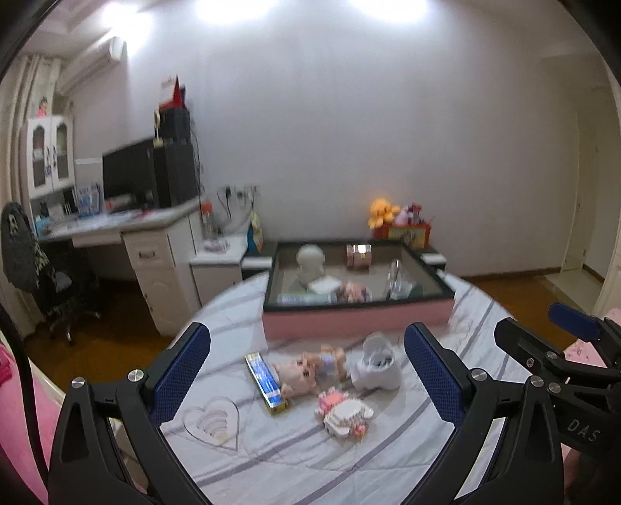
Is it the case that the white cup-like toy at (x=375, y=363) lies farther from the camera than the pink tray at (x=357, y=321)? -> nope
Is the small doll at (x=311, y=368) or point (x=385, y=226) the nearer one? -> small doll at (x=311, y=368)
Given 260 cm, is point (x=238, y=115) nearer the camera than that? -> yep
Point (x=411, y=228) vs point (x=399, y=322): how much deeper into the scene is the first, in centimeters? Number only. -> 97.4
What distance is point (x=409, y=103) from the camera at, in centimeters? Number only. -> 116.6
